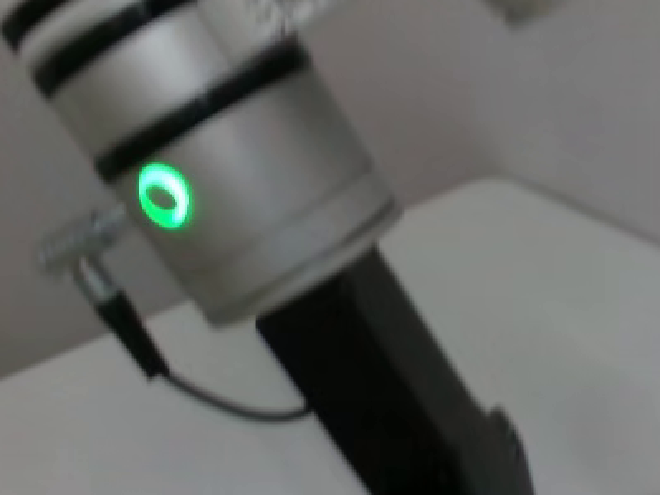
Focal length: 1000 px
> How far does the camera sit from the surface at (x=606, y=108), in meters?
The depth is 0.653 m.
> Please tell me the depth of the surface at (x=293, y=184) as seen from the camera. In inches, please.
Around 10.5 in.
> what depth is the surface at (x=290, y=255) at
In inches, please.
Roughly 10.6 in from the viewpoint.
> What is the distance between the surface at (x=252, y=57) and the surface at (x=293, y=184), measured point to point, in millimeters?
I'd say 34 mm.
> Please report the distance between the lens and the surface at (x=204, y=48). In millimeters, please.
Looks like 260 mm.
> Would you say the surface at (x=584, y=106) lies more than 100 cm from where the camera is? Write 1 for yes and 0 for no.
0
